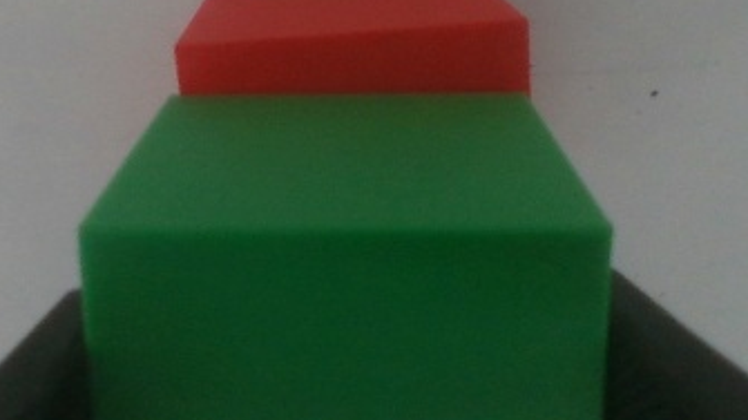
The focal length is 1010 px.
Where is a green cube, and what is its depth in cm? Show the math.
Pixel: (344, 242)
Edges: (85, 300), (606, 300)
Apparent span = 606 − 85 = 521 px
Physical span ≈ 5.1 cm
Distance from the camera = focal length × physical span / apparent span = 1010 × 5.1 / 521 = 9.9 cm
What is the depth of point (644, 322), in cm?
10.2
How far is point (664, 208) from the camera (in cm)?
19.4
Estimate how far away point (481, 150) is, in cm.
11.5
